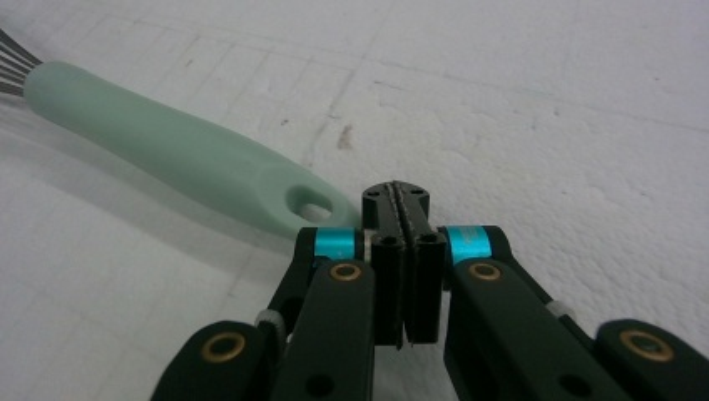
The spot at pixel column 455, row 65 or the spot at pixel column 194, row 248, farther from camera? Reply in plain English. Of the spot at pixel column 455, row 65 and the spot at pixel column 194, row 248, the one with the larger depth is the spot at pixel column 455, row 65.
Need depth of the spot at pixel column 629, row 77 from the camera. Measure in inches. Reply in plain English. Seen from the camera, the spot at pixel column 629, row 77 lies at a depth of 5.1 in.
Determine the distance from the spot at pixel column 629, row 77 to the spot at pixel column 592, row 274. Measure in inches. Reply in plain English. The real-world distance between the spot at pixel column 629, row 77 and the spot at pixel column 592, row 274 is approximately 3.1 in.
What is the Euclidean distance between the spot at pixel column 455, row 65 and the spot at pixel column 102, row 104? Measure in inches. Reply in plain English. Measured point to point, the spot at pixel column 455, row 65 and the spot at pixel column 102, row 104 are 5.0 in apart.
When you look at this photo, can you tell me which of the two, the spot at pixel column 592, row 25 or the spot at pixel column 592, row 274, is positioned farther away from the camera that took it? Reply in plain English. Of the spot at pixel column 592, row 25 and the spot at pixel column 592, row 274, the one with the larger depth is the spot at pixel column 592, row 25.
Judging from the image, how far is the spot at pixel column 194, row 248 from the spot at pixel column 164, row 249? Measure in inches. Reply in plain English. A string stretched from the spot at pixel column 194, row 248 to the spot at pixel column 164, row 249 would measure 0.4 in.
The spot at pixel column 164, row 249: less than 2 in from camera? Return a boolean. false
